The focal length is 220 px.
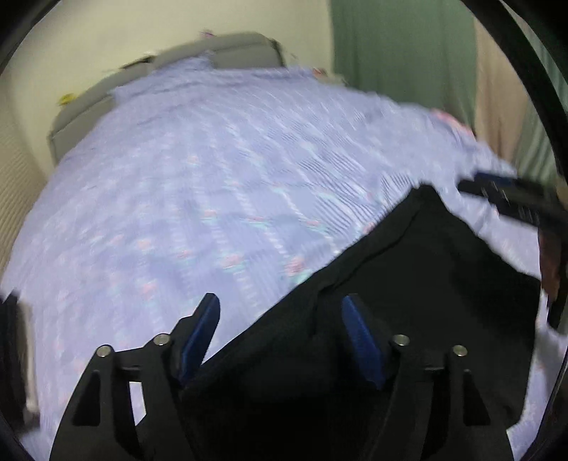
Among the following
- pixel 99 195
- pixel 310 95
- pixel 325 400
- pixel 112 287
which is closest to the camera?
pixel 325 400

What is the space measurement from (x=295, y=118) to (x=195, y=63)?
44.22 inches

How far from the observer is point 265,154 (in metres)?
0.363

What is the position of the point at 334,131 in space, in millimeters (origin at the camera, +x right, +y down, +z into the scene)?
(112, -229, 408)

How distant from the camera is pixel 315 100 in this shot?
56.0cm

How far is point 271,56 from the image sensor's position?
117.4 centimetres

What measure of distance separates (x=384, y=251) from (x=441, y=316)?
0.090 m

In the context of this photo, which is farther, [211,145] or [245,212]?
[211,145]

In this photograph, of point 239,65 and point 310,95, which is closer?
point 310,95

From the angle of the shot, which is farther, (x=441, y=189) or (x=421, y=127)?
(x=421, y=127)

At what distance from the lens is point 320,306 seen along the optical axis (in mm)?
175

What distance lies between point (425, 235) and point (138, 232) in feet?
1.238

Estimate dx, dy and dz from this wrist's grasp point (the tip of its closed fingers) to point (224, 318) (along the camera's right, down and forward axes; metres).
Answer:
(-0.051, 0.035, 0.052)

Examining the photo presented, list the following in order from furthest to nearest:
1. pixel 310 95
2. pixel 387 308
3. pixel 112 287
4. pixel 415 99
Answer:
pixel 415 99 > pixel 310 95 > pixel 112 287 > pixel 387 308

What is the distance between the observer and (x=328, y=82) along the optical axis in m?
1.530

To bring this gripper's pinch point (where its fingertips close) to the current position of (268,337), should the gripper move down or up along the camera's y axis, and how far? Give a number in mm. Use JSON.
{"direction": "down", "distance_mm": 38}

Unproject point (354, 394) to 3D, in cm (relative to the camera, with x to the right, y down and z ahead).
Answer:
(5.7, 11.9, 13.1)

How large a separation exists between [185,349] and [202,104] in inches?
35.44

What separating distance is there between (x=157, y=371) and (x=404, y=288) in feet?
0.650

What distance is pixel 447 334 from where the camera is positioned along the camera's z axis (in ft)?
0.475

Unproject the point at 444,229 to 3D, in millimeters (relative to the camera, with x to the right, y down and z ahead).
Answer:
(206, -14, 220)

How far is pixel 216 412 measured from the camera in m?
0.121

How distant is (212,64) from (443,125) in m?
1.364

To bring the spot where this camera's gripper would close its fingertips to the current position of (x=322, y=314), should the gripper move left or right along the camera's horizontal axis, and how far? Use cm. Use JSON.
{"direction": "right", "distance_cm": 3.5}

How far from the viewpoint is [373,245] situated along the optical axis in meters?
0.208

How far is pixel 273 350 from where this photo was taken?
0.151 meters

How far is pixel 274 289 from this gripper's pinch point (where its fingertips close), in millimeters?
74
